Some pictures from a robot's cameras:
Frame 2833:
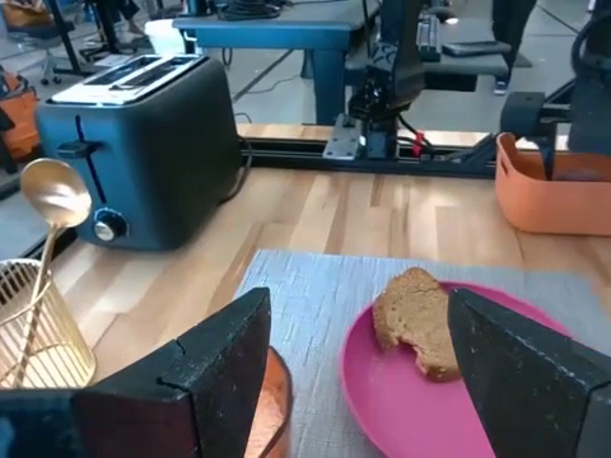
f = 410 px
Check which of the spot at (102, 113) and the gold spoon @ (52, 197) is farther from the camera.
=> My answer is the spot at (102, 113).
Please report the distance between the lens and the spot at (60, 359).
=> Around 32.3 cm.
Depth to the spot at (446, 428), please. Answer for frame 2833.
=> Its depth is about 29.5 cm.
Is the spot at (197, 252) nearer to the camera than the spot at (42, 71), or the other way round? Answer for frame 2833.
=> That's the spot at (197, 252).
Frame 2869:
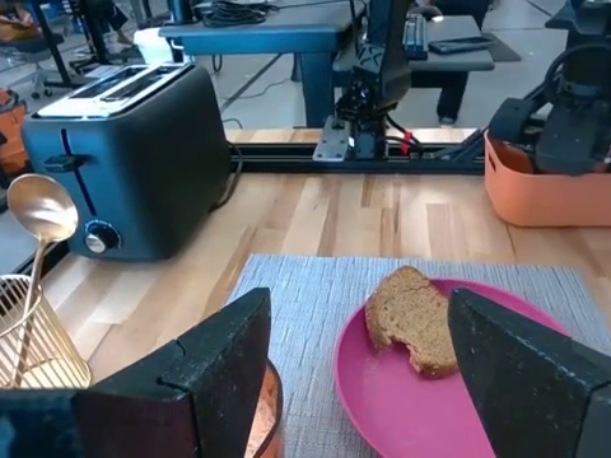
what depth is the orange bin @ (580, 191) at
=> 44.6 cm, roughly.
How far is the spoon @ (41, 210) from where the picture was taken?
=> It's roughly 29.8 cm from the lens.
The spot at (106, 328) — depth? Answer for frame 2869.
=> The camera is 41.3 cm from the spot at (106, 328).
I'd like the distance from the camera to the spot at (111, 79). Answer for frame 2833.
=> Somewhere near 46.7 cm.
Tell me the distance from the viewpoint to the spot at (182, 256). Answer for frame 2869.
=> I'd estimate 50.0 cm.
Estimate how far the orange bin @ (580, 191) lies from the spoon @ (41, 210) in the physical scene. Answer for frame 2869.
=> Estimated: 51.8 cm.
